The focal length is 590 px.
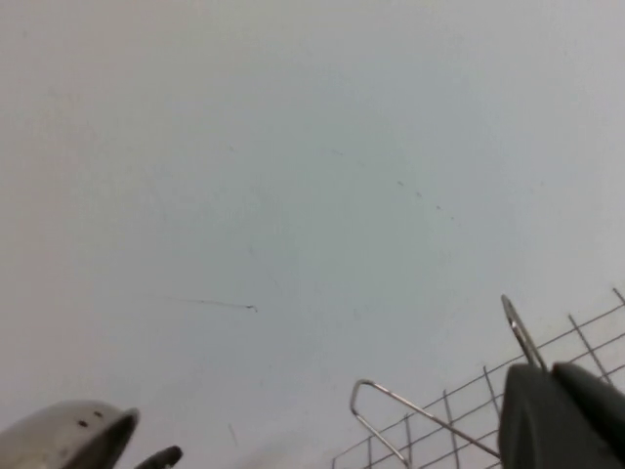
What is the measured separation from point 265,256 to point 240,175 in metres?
0.084

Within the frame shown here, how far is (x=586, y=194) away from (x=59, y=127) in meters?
0.481

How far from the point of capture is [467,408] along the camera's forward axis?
58.8cm

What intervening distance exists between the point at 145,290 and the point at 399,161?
0.931 feet

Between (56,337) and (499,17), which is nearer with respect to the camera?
(499,17)

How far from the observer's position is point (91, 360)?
24.93 inches

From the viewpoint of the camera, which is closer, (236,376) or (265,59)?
(265,59)

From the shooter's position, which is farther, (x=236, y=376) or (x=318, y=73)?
(x=236, y=376)

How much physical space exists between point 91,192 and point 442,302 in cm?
35.6

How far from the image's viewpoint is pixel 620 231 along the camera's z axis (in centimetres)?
54.5

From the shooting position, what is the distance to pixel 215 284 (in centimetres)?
59.4

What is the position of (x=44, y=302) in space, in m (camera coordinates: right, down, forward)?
(-0.273, 0.057, 0.613)

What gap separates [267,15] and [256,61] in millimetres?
38

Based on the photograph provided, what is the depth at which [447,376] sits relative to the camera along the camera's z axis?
618mm

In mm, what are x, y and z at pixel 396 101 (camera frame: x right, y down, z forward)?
(74, -125, 506)

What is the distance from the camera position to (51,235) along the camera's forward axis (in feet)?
1.923

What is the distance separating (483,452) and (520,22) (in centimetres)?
36.5

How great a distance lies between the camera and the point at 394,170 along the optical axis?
53.2 centimetres

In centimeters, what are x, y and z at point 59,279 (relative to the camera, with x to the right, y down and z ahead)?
(-25.4, 3.3, 60.3)

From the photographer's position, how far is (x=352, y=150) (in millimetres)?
528

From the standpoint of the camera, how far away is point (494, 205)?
1.770 ft
